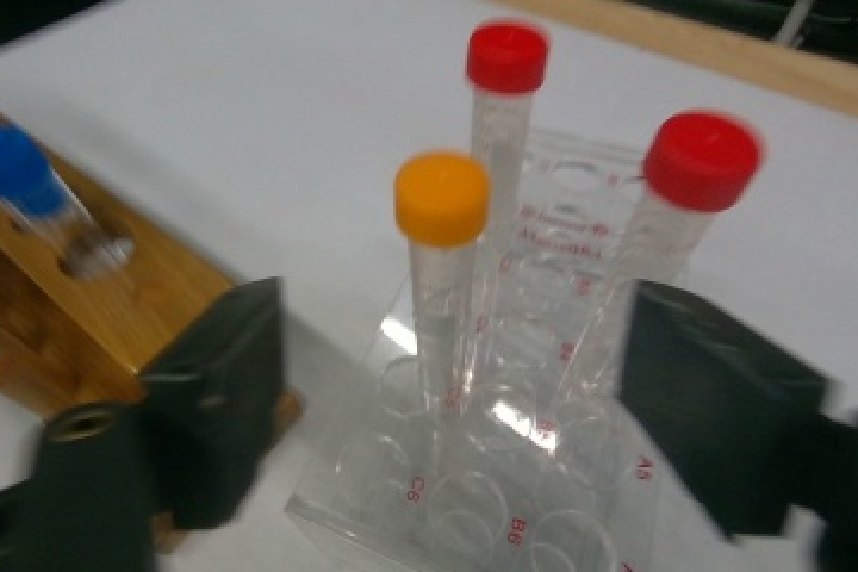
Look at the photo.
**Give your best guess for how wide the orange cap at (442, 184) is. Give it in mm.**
Looks like 19 mm.

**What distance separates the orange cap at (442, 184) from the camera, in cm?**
Around 10.9 cm.

